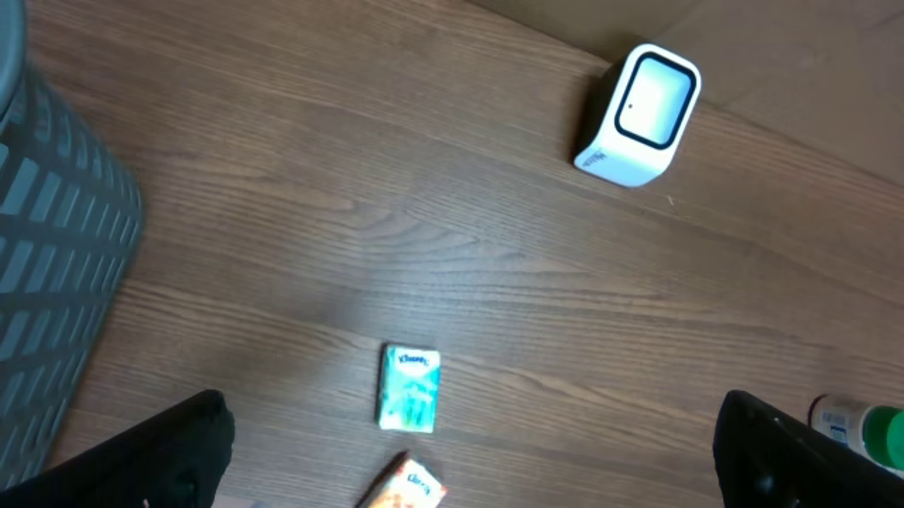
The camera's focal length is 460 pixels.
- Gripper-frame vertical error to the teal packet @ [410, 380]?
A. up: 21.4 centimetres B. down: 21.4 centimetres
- B. down: 21.4 centimetres
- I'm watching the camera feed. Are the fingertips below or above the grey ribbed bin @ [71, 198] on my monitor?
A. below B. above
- A. below
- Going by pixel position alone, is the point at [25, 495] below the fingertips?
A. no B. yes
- B. yes
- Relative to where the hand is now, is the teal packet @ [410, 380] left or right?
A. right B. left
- B. left
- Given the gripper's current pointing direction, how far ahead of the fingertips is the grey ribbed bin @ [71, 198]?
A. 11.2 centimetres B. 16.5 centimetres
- B. 16.5 centimetres
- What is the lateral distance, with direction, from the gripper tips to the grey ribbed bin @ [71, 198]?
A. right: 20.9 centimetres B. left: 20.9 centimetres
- B. left: 20.9 centimetres
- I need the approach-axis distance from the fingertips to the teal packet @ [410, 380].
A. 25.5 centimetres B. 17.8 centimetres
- A. 25.5 centimetres
